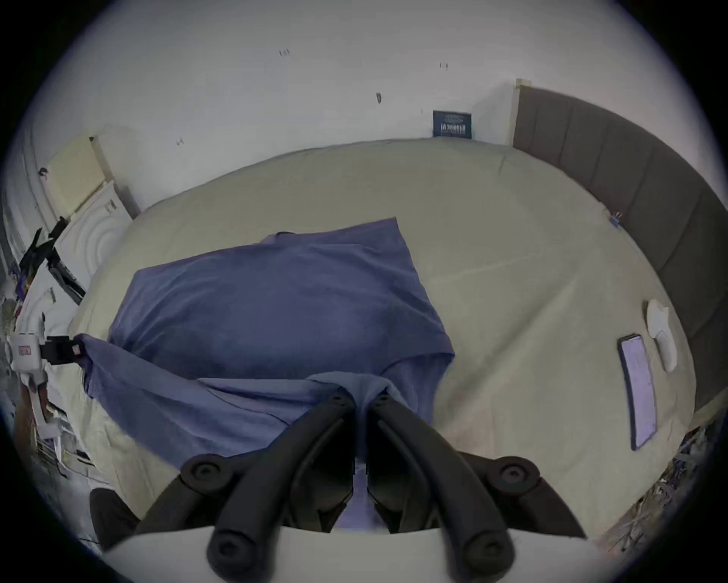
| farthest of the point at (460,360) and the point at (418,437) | point at (460,360) |
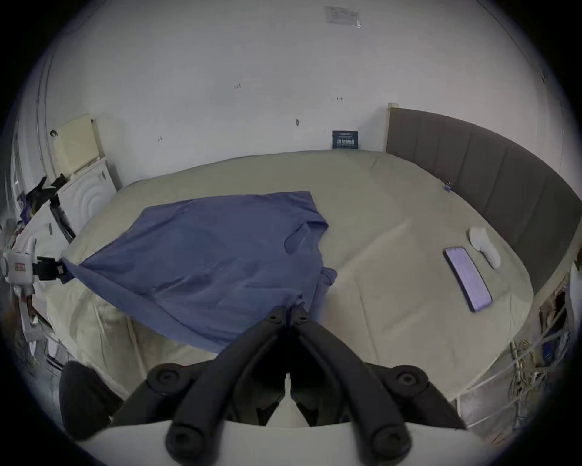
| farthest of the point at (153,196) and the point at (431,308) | point at (153,196) |
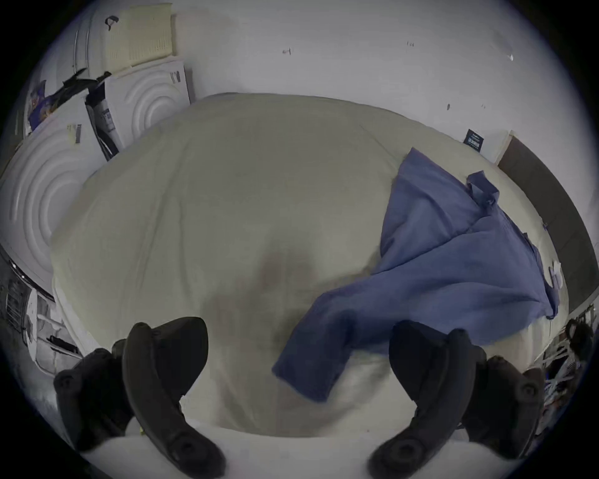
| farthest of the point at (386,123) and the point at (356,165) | point at (386,123) |
